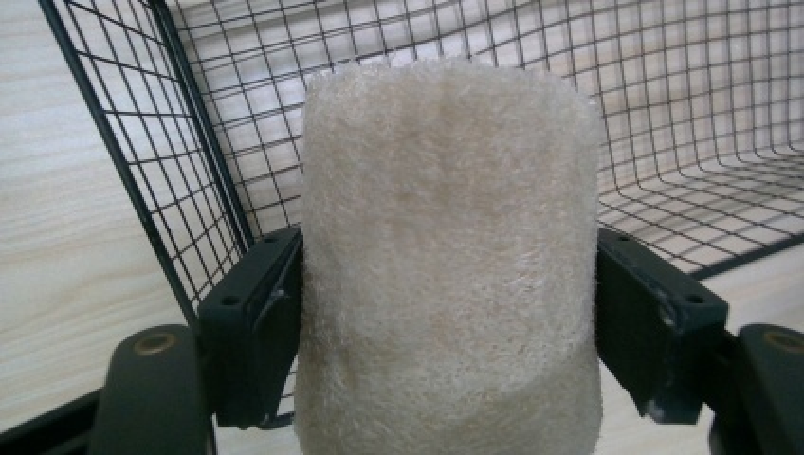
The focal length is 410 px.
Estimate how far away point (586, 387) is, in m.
0.080
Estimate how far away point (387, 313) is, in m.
0.074
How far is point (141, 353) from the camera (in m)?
0.060
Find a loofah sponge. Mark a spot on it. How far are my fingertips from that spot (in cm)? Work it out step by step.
Where the fingertips would meet: at (437, 255), depth ≈ 11.4 cm
Loofah sponge: at (448, 355), depth ≈ 7.2 cm
Forward = object depth − fingertip depth = 7.2 − 11.4 = -4.2 cm
Right of the fingertips ≈ -0.1 cm
Down from the fingertips ≈ 1.5 cm
Total distance = √(forward² + right² + down²) = √((-4.2)² + (-0.1)² + 1.5²) = 4.5 cm
